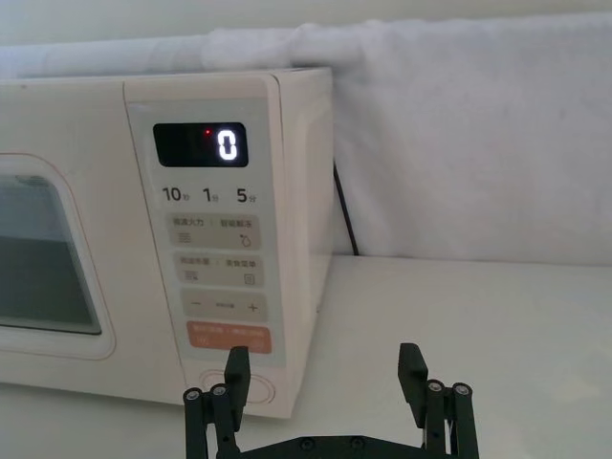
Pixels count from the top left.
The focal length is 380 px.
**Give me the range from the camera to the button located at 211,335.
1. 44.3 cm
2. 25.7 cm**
2

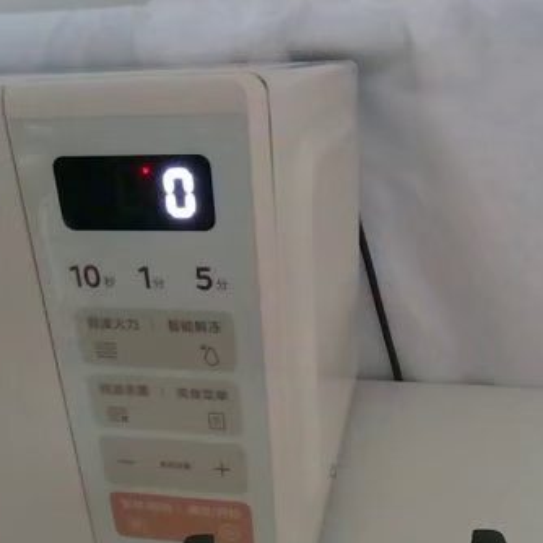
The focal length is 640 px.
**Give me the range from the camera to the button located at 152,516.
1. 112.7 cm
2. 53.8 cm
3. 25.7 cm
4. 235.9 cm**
3

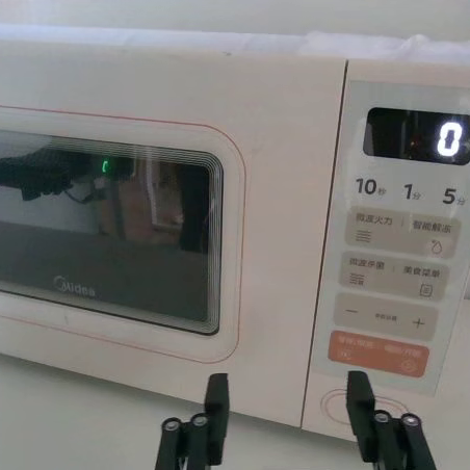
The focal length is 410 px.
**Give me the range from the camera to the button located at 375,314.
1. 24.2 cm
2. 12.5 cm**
1

